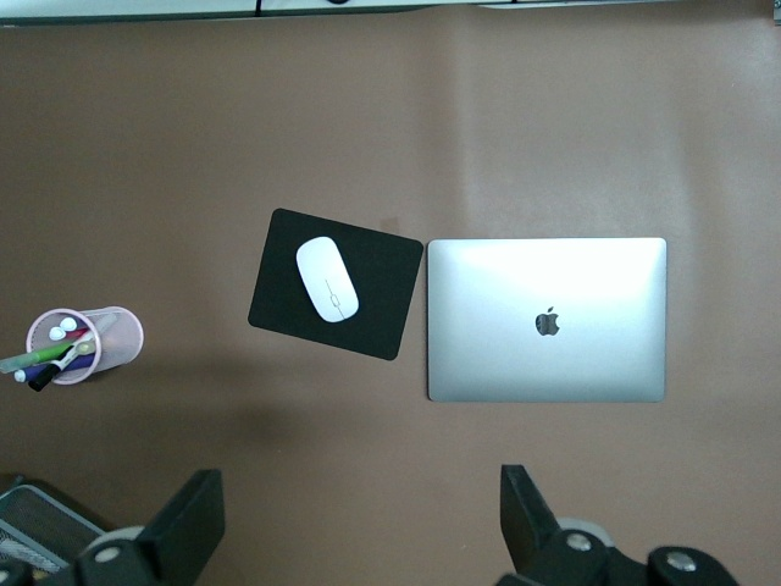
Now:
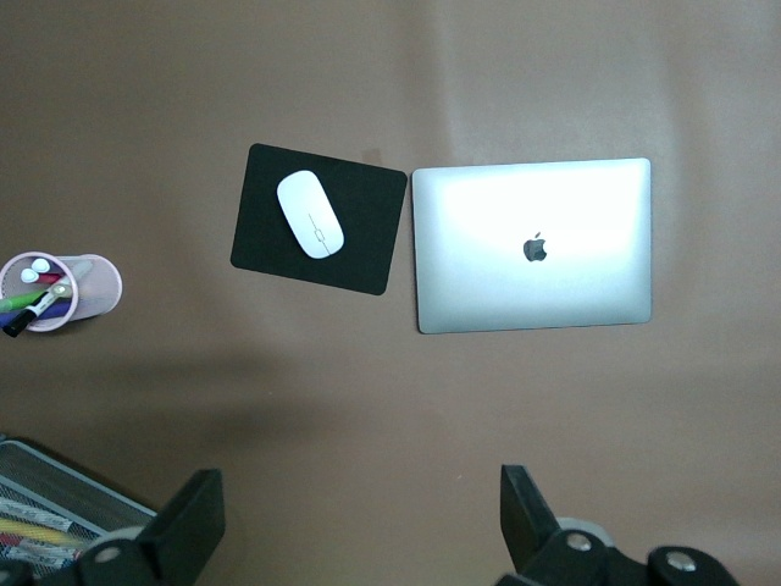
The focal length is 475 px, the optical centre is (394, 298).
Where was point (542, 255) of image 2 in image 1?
[554, 330]
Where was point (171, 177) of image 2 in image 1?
[196, 237]
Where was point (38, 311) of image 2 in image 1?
[63, 365]
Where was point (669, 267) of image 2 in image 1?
[684, 347]
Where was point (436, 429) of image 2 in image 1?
[441, 497]
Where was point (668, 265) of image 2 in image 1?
[682, 344]
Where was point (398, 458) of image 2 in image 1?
[402, 524]
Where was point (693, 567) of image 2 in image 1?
on the gripper
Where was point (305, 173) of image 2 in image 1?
[324, 239]
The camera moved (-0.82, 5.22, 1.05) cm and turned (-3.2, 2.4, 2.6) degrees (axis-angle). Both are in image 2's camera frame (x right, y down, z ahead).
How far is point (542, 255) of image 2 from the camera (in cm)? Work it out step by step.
Match in image 1: (554, 330)
Lens distortion: small
Corrected for the turn = (554, 330) rotated by (3.2, -2.4, -2.6) degrees = (533, 296)
Parallax in y = 296 - 255 = 41 px
Pixels from centre = 296 - 298 = -2 px
Depth = (focal length * move down - pixels from centre * move ahead) / parallax = (475 * 5.22 - (-2) * 1.05) / 41 = (2479.5 - (-2.1)) / 41 = 2481.6 / 41 = 60.5 cm
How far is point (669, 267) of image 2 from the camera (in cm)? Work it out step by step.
Match in image 1: (684, 347)
Lens distortion: small
Corrected for the turn = (684, 347) rotated by (3.2, -2.4, -2.6) degrees = (658, 307)
Parallax in y = 307 - 267 = 40 px
Pixels from centre = 307 - 298 = 9 px
Depth = (focal length * move down - pixels from centre * move ahead) / parallax = (475 * 5.22 - 9 * 1.05) / 40 = (2479.5 - 9.45) / 40 = 2470.05 / 40 = 61.8 cm
